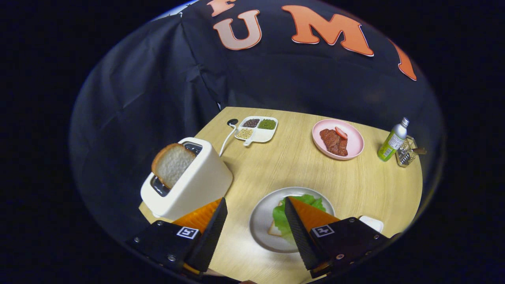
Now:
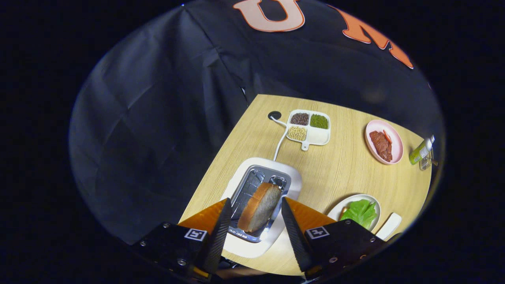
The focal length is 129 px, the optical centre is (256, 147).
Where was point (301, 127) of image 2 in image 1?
[249, 129]
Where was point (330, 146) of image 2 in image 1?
[274, 143]
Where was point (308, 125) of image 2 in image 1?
[256, 127]
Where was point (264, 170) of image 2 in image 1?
[189, 144]
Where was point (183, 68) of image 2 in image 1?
[170, 81]
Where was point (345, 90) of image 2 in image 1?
[302, 98]
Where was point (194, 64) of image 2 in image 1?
[180, 79]
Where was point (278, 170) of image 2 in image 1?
[196, 143]
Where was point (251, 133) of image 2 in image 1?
[209, 135]
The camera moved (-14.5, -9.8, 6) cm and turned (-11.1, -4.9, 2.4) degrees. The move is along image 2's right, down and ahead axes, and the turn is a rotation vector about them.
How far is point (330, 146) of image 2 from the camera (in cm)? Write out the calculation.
In image 1: (274, 143)
Lens distortion: too large to triangulate
Estimated depth ≈ 37.5 cm
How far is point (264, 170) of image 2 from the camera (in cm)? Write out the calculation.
In image 1: (189, 144)
Lens distortion: too large to triangulate
Estimated depth ≈ 21.7 cm
